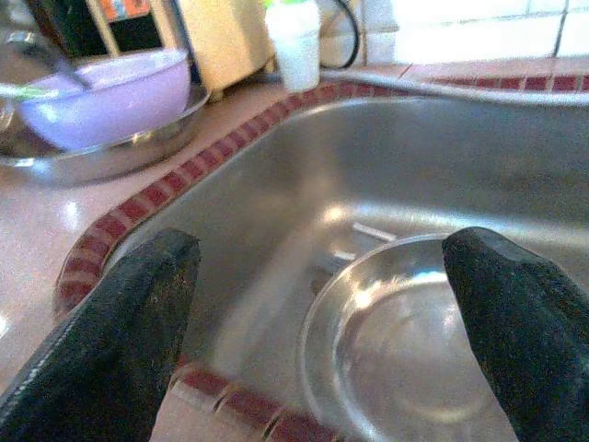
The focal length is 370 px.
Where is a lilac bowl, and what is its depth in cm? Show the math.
Position in the image: (140, 91)
Opposite edges: (26, 123), (188, 80)
Size in pixels = √((188 − 26)² + (123 − 80)²) = 168 px
Actual size ≈ 12.5 cm
Depth = focal length × actual size / size in pixels = 370 × 12.5 / 168 = 27.5 cm
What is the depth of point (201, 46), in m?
0.355
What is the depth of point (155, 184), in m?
0.269
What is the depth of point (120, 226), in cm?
23.5
